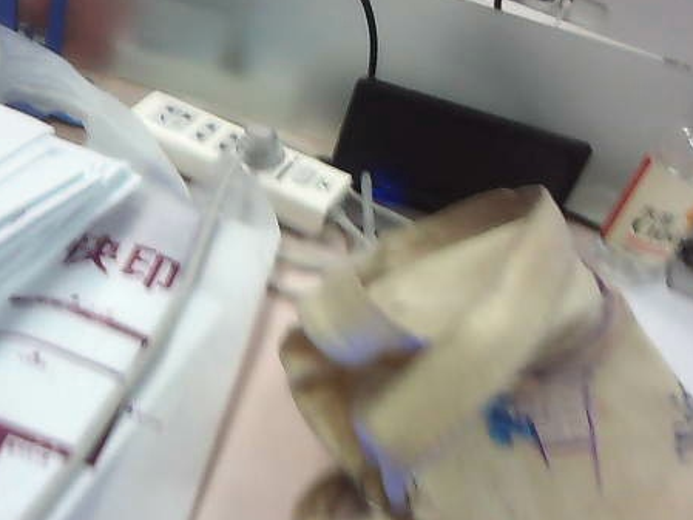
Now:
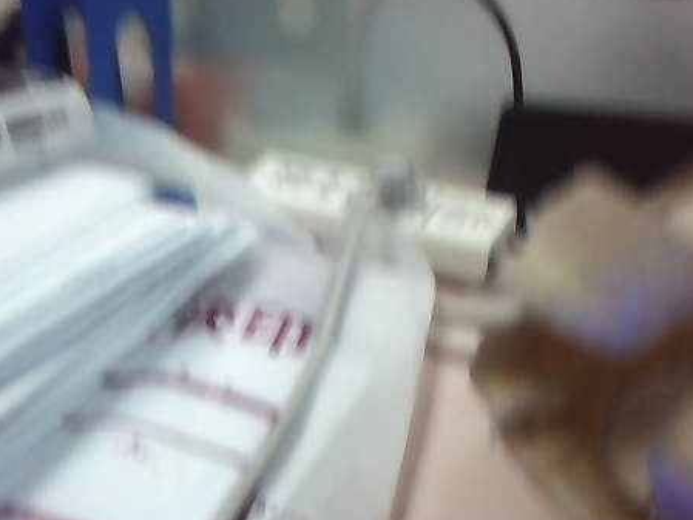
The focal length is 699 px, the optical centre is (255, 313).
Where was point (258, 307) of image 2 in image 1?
[137, 250]
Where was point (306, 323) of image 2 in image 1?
[175, 265]
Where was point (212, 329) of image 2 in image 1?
[98, 266]
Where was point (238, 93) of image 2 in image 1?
[130, 16]
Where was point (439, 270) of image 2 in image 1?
[285, 223]
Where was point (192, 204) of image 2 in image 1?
[81, 131]
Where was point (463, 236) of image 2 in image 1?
[308, 196]
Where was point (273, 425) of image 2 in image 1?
[143, 349]
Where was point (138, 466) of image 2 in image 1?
[38, 375]
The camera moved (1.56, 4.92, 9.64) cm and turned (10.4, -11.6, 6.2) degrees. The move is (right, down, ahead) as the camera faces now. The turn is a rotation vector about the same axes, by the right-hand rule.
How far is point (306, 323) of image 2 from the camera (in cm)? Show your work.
Same point in image 1: (175, 265)
Lens distortion: small
Corrected for the turn = (175, 265) rotated by (-10.4, 11.6, -6.2) degrees = (319, 394)
Disparity in y = 394 - 323 = 71 px
Pixels from centre = 394 - 313 = 81 px
Depth = (focal length * move down - pixels from centre * move ahead) / disparity = (699 * 4.92 - 81 * 9.64) / 71 = (3439.08 - 780.84) / 71 = 2658.24 / 71 = 37.4 cm
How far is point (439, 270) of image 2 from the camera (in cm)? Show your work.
Same point in image 1: (285, 223)
Lens distortion: small
Corrected for the turn = (285, 223) rotated by (-10.4, 11.6, -6.2) degrees = (426, 339)
Disparity in y = 339 - 270 = 69 px
Pixels from centre = 339 - 313 = 26 px
Depth = (focal length * move down - pixels from centre * move ahead) / disparity = (699 * 4.92 - 26 * 9.64) / 69 = (3439.08 - 250.64) / 69 = 3188.44 / 69 = 46.2 cm
